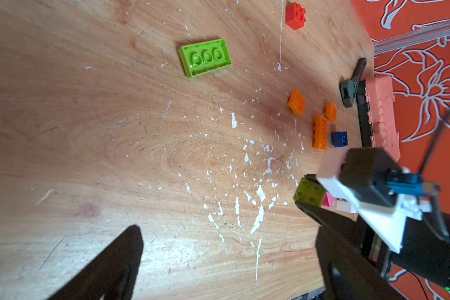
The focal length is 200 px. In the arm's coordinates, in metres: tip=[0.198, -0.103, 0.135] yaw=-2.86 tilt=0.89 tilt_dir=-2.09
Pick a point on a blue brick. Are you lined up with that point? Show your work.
Blue brick: pixel (338, 138)
Going straight down, the gripper lands at: (140, 190)
Gap right in the image ≈ 0.422 m
Gap up in the image ≈ 0.051 m
Image right, in the arm's axes = (cos(yaw), sin(yaw)) = (cos(-2.86), sin(-2.86)) = (-0.961, -0.278)
Image up, in the arm's axes = (-sin(yaw), cos(yaw)) = (0.278, -0.961)
Move = gap right · image right + gap up · image up = 0.422 · (-0.961, -0.278) + 0.051 · (0.278, -0.961) = (-0.391, -0.166) m
New position = tip + move = (0.198, -0.103) + (-0.391, -0.166) = (-0.193, -0.269) m
Length of the move = √((-0.391)² + (-0.166)²) = 0.425 m
Lined up (within 0.02 m)? 0.425 ≥ 0.02, so no
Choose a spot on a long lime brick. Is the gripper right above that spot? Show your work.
Long lime brick: pixel (204, 56)
Going straight down, the gripper lands at: (140, 190)
Gap right in the image ≈ 0.060 m
Gap up in the image ≈ 0.133 m
Image right, in the arm's axes = (cos(yaw), sin(yaw)) = (cos(-2.86), sin(-2.86)) = (-0.961, -0.278)
Image up, in the arm's axes = (-sin(yaw), cos(yaw)) = (0.278, -0.961)
Move = gap right · image right + gap up · image up = 0.060 · (-0.961, -0.278) + 0.133 · (0.278, -0.961) = (-0.021, -0.144) m
New position = tip + move = (0.198, -0.103) + (-0.021, -0.144) = (0.177, -0.247) m
Length of the move = √((-0.021)² + (-0.144)²) = 0.146 m
Lined up (within 0.02 m)? 0.146 ≥ 0.02, so no
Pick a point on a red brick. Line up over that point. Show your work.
Red brick: pixel (295, 16)
Going straight down, the gripper lands at: (140, 190)
Gap right in the image ≈ 0.245 m
Gap up in the image ≈ 0.250 m
Image right, in the arm's axes = (cos(yaw), sin(yaw)) = (cos(-2.86), sin(-2.86)) = (-0.961, -0.278)
Image up, in the arm's axes = (-sin(yaw), cos(yaw)) = (0.278, -0.961)
Move = gap right · image right + gap up · image up = 0.245 · (-0.961, -0.278) + 0.250 · (0.278, -0.961) = (-0.166, -0.308) m
New position = tip + move = (0.198, -0.103) + (-0.166, -0.308) = (0.032, -0.411) m
Length of the move = √((-0.166)² + (-0.308)²) = 0.350 m
Lined up before the move (within 0.02 m)? 0.350 ≥ 0.02, so no
